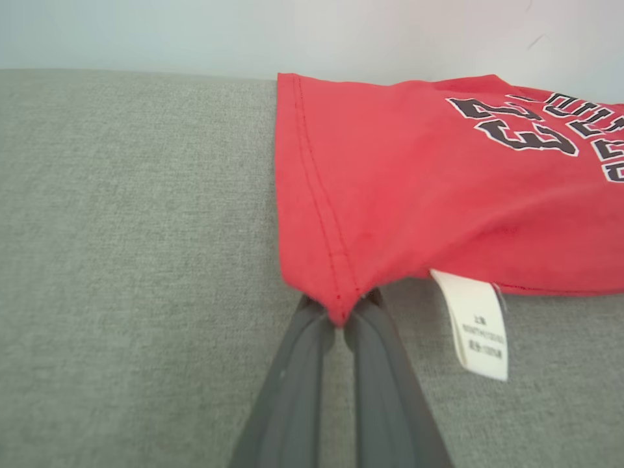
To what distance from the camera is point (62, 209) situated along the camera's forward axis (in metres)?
0.15

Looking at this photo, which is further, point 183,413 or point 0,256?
point 0,256

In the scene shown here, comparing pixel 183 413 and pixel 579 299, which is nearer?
pixel 183 413

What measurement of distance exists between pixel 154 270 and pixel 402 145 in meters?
0.14

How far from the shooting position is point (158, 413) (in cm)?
10.6

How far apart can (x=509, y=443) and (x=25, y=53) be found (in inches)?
21.35

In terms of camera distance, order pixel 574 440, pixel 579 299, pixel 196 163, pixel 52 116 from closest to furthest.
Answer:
pixel 574 440
pixel 579 299
pixel 196 163
pixel 52 116

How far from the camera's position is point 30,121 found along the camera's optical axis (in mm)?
195

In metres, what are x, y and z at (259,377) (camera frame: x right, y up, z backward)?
(-0.018, -0.050, -0.113)

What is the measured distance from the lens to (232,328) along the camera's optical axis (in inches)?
4.82

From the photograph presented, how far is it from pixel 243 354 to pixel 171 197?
0.09 metres

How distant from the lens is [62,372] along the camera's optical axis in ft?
0.37

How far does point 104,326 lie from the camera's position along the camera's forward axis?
12.1 cm

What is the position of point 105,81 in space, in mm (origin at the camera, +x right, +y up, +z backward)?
(-150, 111, -233)

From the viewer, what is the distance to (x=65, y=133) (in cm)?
18.8

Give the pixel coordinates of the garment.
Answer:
(375, 194)

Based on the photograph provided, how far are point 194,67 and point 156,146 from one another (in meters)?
0.25

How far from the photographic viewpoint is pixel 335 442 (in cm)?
10.2
